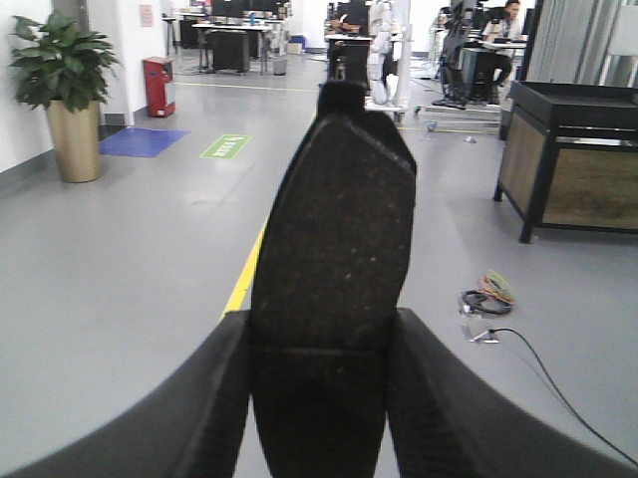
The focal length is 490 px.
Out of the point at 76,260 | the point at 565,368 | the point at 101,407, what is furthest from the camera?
the point at 76,260

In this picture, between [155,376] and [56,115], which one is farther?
[56,115]

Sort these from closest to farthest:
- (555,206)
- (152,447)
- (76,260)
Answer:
1. (152,447)
2. (76,260)
3. (555,206)

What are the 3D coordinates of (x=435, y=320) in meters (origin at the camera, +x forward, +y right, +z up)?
(2.007, 0.477, -0.394)

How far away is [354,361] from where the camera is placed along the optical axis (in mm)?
114

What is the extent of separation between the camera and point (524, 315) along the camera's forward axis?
207.8 centimetres

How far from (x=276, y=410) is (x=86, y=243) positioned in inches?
104.20

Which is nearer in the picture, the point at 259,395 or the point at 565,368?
the point at 259,395

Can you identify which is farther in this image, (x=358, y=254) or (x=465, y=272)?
(x=465, y=272)

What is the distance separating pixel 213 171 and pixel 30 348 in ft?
6.582

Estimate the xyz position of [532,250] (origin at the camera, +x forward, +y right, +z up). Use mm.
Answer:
(2639, 1145, -144)

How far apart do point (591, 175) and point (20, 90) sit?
3249mm

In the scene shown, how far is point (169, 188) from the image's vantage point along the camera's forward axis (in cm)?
323.1

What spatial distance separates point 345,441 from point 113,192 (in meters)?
3.307

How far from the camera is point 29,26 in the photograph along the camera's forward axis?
3.016 metres

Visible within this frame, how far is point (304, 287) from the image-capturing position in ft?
0.370

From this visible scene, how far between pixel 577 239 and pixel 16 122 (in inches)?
134.97

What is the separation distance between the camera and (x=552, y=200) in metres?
2.608

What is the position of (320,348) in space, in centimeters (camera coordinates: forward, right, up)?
(11.3, 0.1, -2.9)

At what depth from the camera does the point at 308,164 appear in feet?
0.369

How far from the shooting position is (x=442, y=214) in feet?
9.952

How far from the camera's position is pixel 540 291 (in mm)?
2260

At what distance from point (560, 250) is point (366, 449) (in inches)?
111.74
